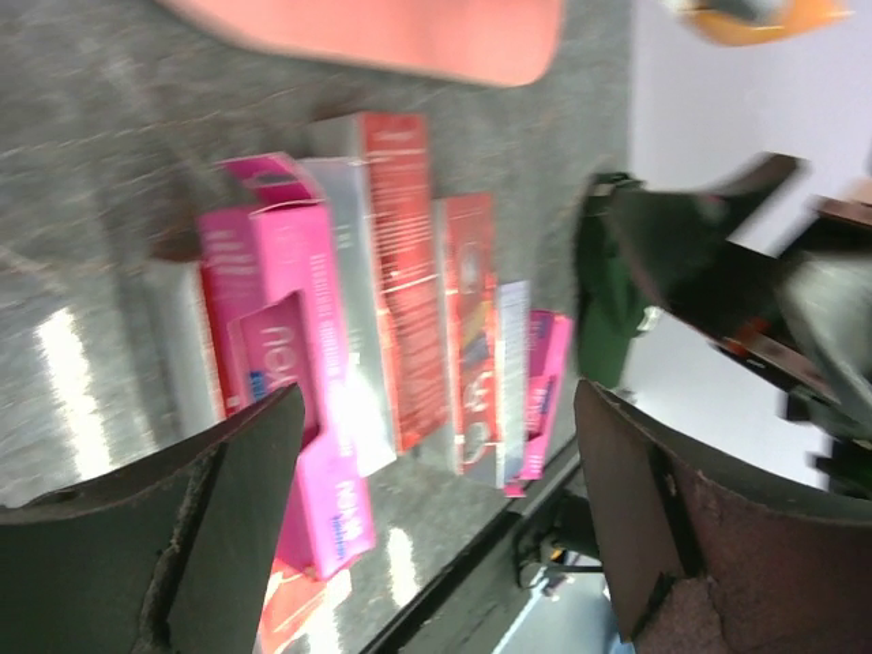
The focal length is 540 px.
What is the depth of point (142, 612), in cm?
6.9
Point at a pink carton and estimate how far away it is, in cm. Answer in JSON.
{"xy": [270, 255], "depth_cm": 19.2}
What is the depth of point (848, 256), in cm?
16.1
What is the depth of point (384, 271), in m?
0.29
